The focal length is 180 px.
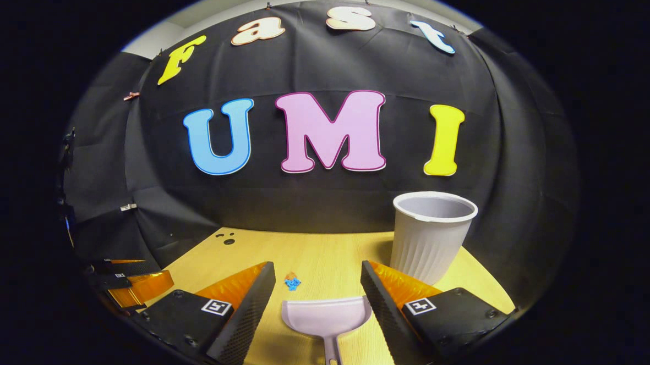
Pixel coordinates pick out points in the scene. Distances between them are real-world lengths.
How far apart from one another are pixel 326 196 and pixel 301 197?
0.092m

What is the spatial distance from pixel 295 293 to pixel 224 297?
1.301 ft

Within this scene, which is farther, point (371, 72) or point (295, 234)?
point (295, 234)

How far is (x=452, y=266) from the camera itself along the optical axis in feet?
1.338

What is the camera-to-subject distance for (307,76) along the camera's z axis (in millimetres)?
525

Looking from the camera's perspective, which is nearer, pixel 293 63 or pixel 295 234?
pixel 293 63

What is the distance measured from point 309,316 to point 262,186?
0.518m

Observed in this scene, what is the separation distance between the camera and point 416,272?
1.123 ft

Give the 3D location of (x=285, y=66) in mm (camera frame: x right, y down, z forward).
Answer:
(-137, -491, 506)

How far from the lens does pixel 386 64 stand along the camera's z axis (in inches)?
19.91

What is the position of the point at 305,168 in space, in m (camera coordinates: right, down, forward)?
(-0.067, -0.056, 0.611)

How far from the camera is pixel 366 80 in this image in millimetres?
530

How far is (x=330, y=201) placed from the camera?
652mm

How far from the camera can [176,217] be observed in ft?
1.938

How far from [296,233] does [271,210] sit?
0.158 m

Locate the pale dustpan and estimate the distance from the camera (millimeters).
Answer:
[326, 319], 281 millimeters

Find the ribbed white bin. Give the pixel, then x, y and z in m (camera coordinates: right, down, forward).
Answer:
(431, 236), at (0.232, 0.128, 0.314)

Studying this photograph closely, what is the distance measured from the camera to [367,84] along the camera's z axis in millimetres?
534
